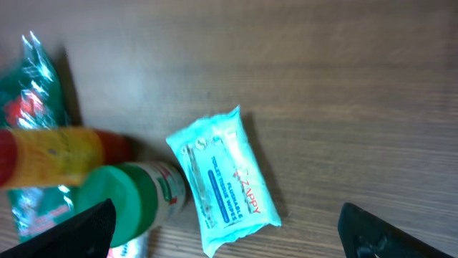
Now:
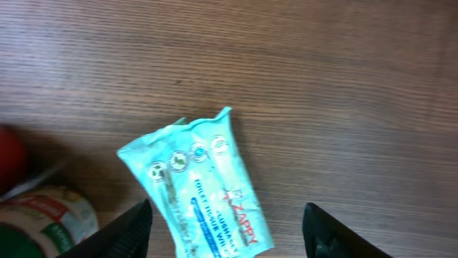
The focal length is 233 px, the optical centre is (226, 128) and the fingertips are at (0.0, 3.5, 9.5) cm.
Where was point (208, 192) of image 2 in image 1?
[222, 168]
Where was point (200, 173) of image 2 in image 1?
[216, 152]
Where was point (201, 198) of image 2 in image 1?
[216, 171]
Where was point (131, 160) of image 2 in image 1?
[172, 143]
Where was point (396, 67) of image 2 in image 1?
[395, 65]
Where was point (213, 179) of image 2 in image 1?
[226, 158]
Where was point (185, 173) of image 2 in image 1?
[204, 151]
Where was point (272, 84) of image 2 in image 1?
[277, 90]
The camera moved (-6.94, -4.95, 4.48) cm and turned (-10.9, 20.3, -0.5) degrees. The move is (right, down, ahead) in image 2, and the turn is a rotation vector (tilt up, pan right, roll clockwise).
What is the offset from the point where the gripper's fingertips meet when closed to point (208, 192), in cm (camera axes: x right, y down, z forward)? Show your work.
In image 1: (222, 168)
Lens distortion: small
Corrected for the turn = (222, 168) rotated by (10.9, -20.3, 0.5) degrees = (136, 124)
Disparity in x = 136 - 208 = -72 px
Pixels from centre = 136 - 226 = -90 px
Depth = (focal length · move right - pixels from centre · move ahead) / disparity = (233 · (-6.94) - (-90) · 4.48) / (-72) = (-1617.02 - (-403.2)) / (-72) = -1213.82 / (-72) = 16.9 cm
Right of the camera = (x - centre x) · depth / focal length = (208 - 226) · 16.9 / 233 = -1.3 cm
Down from the camera = (y - centre y) · depth / focal length = (192 - 128) · 16.9 / 233 = 4.6 cm
From the fingertips = (right, down, depth) - fingertips = (-1.3, 4.6, 16.9) - (0.0, 3.5, 9.5) = (-1.3, 1.1, 7.4) cm
Between the fingers? no
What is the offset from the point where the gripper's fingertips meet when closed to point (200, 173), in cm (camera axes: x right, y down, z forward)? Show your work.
In image 1: (216, 152)
Lens distortion: small
Corrected for the turn = (216, 152) rotated by (10.9, -20.3, 0.5) degrees = (128, 107)
Disparity in x = 128 - 200 = -72 px
Pixels from centre = 128 - 226 = -98 px
Depth = (focal length · move right - pixels from centre · move ahead) / disparity = (233 · (-6.94) - (-98) · 4.48) / (-72) = (-1617.02 - (-439.04)) / (-72) = -1177.98 / (-72) = 16.4 cm
Right of the camera = (x - centre x) · depth / focal length = (200 - 226) · 16.4 / 233 = -1.8 cm
Down from the camera = (y - centre y) · depth / focal length = (173 - 128) · 16.4 / 233 = 3.2 cm
From the fingertips = (right, down, depth) - fingertips = (-1.8, 3.2, 16.4) - (0.0, 3.5, 9.5) = (-1.8, -0.3, 6.9) cm
Between the fingers? no
